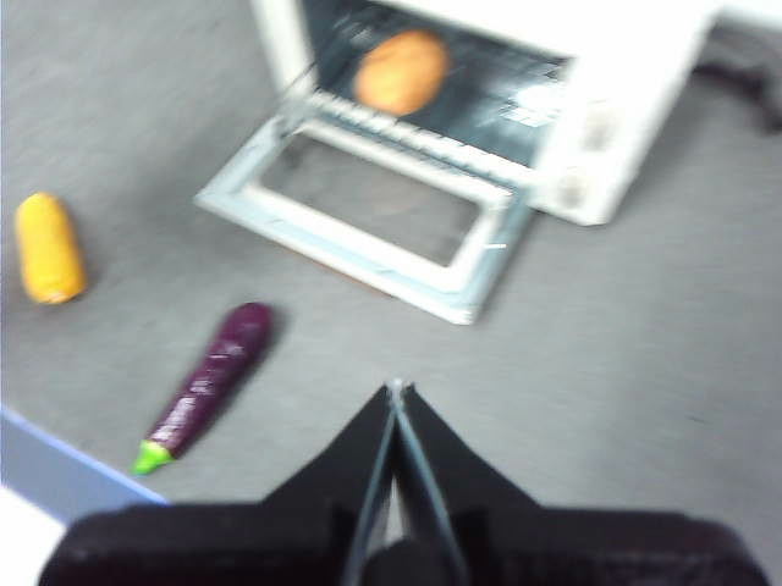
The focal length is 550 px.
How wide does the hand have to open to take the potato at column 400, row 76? Somewhere near 7.6 cm.
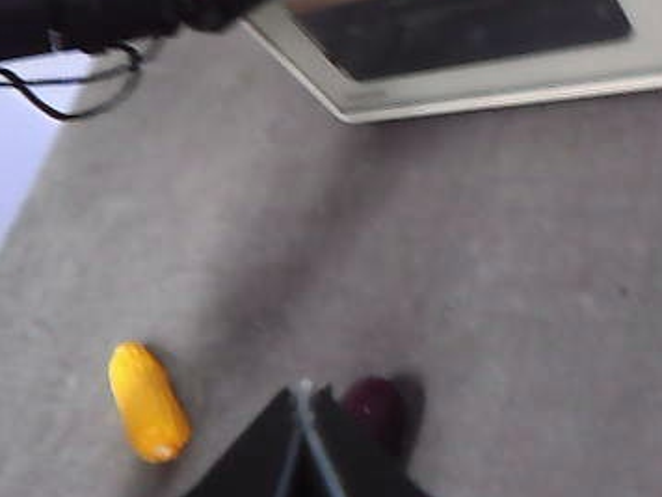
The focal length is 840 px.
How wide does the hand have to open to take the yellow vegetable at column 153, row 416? Somewhere near 4.4 cm.
